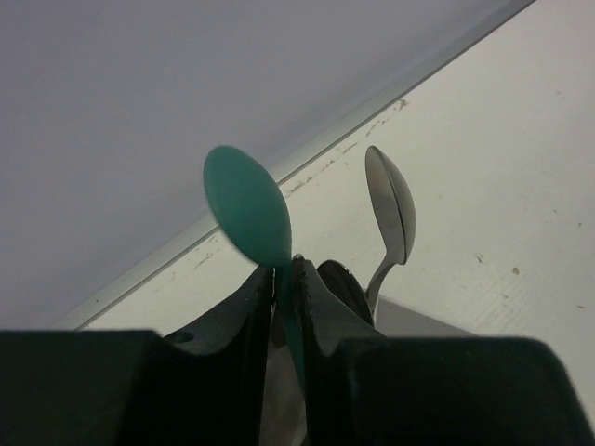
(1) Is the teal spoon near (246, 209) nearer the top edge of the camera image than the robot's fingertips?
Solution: Yes.
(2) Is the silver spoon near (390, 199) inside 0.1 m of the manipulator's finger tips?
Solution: Yes.
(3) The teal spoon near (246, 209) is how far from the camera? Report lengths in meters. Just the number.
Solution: 0.112
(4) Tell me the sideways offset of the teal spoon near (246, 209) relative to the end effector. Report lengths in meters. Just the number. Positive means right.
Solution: -0.009
